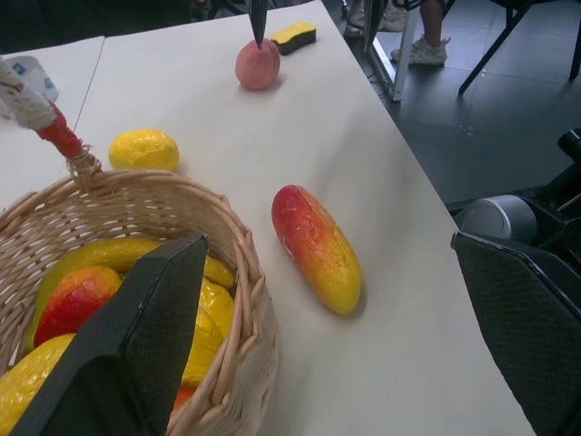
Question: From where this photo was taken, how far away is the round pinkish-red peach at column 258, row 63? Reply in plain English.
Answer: 482 mm, roughly.

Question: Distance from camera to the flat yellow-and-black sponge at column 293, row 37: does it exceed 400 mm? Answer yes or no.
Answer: yes

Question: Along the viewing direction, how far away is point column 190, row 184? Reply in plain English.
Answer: Looks like 247 mm.

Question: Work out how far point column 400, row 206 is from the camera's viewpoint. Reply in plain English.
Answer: Estimated at 362 mm.

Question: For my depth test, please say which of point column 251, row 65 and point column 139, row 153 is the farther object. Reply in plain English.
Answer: Point column 251, row 65 sits farther back.

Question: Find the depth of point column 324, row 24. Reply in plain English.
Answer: Estimated at 645 mm.

